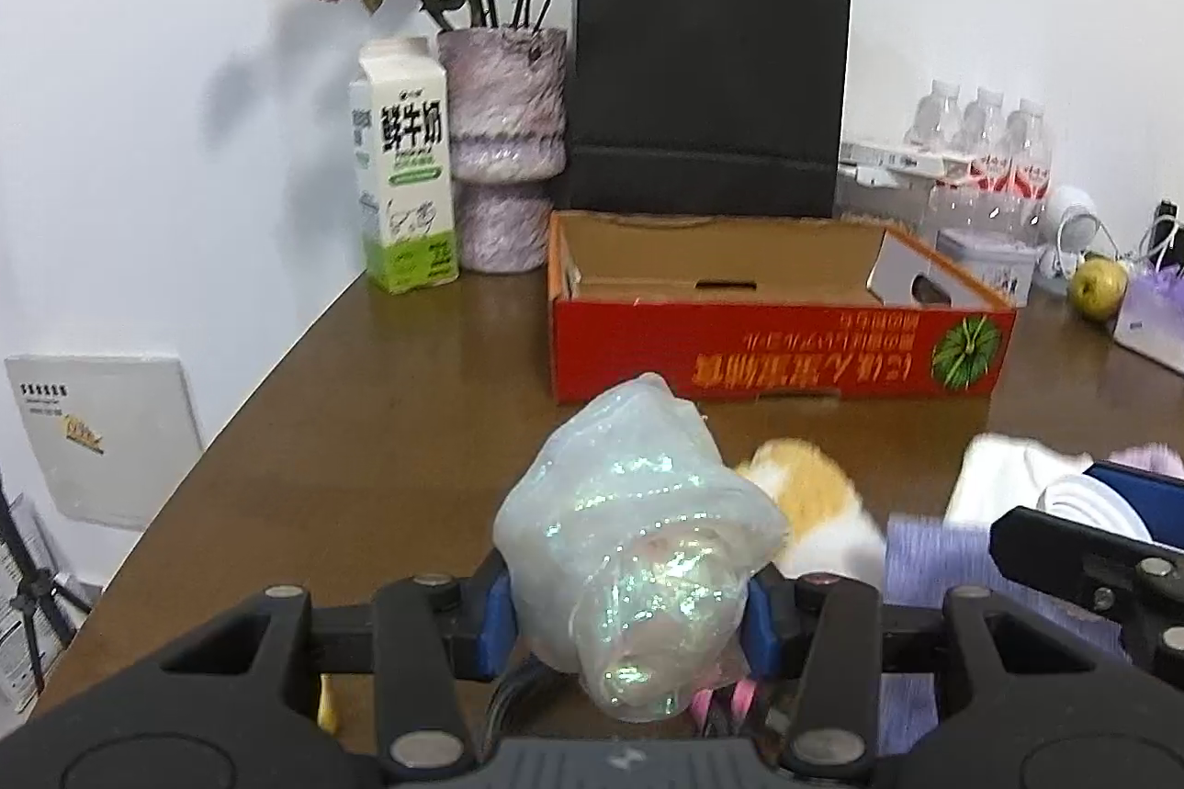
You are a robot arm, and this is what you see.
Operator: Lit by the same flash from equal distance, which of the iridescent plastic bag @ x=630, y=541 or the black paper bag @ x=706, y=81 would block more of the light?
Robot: the black paper bag
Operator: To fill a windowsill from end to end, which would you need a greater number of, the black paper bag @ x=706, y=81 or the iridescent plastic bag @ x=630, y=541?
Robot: the iridescent plastic bag
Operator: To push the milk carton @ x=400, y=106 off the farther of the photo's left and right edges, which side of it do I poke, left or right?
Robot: left
